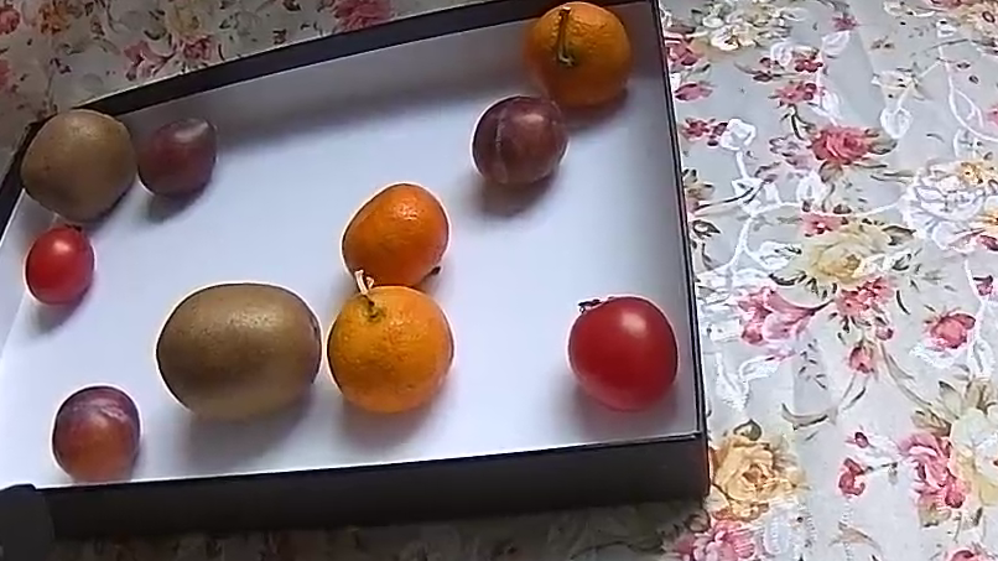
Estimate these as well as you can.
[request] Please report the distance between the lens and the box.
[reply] 39.9 cm
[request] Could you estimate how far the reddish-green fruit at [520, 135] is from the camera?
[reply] 33.3 cm
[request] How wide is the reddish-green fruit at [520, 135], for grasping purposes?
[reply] 3.5 cm
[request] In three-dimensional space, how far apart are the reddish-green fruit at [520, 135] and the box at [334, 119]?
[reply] 11.7 cm
